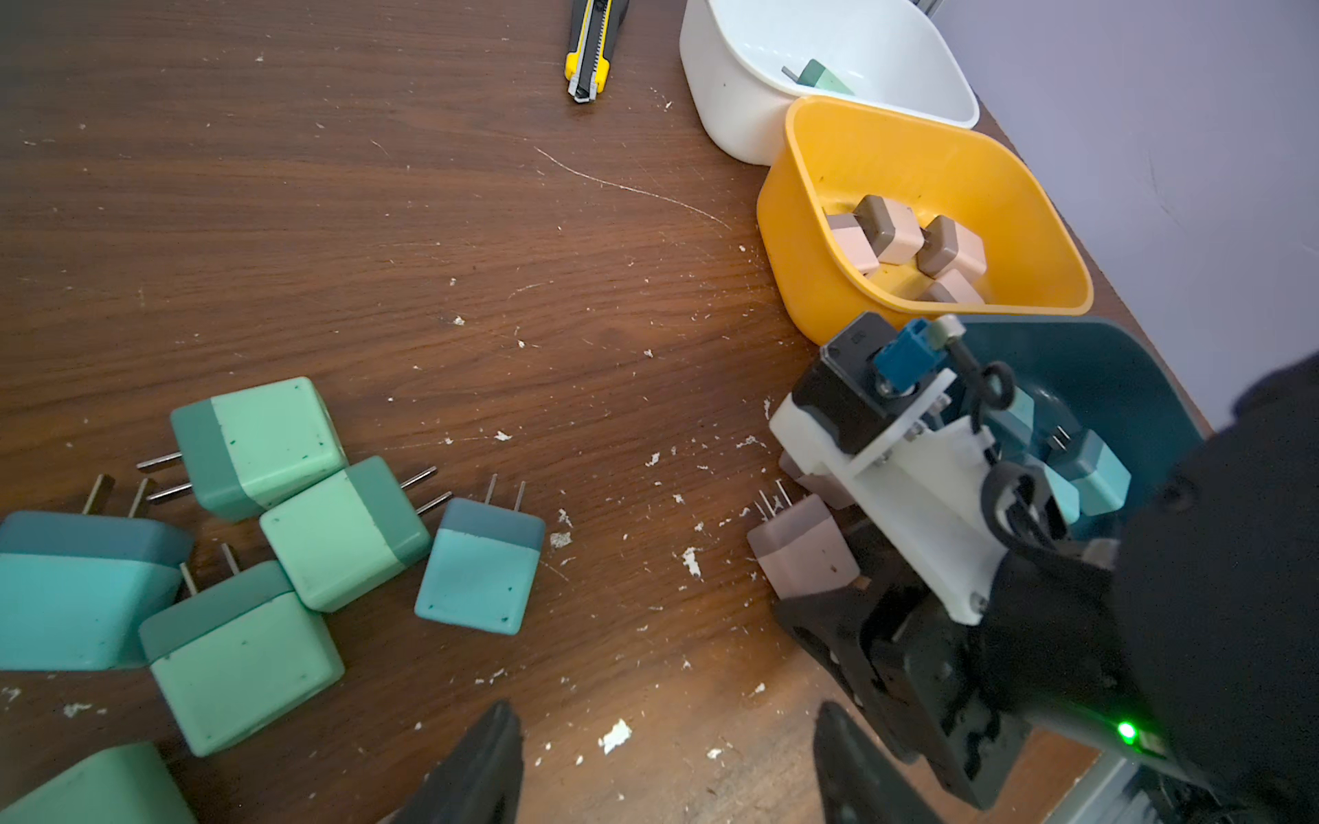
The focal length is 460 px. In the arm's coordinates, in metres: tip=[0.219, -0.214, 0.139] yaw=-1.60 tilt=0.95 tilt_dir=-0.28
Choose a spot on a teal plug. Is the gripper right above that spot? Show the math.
Teal plug: at (117, 787)
Spot straight below the gripper: (567, 695)
Gap right in the image ≈ -0.134 m
Gap up in the image ≈ -0.021 m
Image right, in the arm's axes = (cos(yaw), sin(yaw)) = (cos(-1.60), sin(-1.60)) = (-0.029, -1.000)
Image up, in the arm's axes = (-sin(yaw), cos(yaw)) = (1.000, -0.029)
Move = gap right * image right + gap up * image up = -0.134 * (-0.029, -1.000) + (-0.021) * (1.000, -0.029) = (-0.017, 0.135) m
New position = tip + move = (0.219, -0.214) + (-0.017, 0.135) = (0.202, -0.079) m
Length of the move = sqrt((-0.017)^2 + 0.135^2) = 0.136 m
Lined up (within 0.02 m)? 0.136 >= 0.02, so no
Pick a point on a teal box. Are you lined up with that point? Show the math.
Teal box: at (483, 562)
Spot straight below the gripper: (567, 695)
Gap right in the image ≈ -0.041 m
Gap up in the image ≈ 0.047 m
Image right, in the arm's axes = (cos(yaw), sin(yaw)) = (cos(-1.60), sin(-1.60)) = (-0.029, -1.000)
Image up, in the arm's axes = (-sin(yaw), cos(yaw)) = (1.000, -0.029)
Move = gap right * image right + gap up * image up = -0.041 * (-0.029, -1.000) + 0.047 * (1.000, -0.029) = (0.048, 0.040) m
New position = tip + move = (0.219, -0.214) + (0.048, 0.040) = (0.267, -0.174) m
Length of the move = sqrt(0.048^2 + 0.040^2) = 0.062 m
Lined up (within 0.02 m)? 0.062 >= 0.02, so no
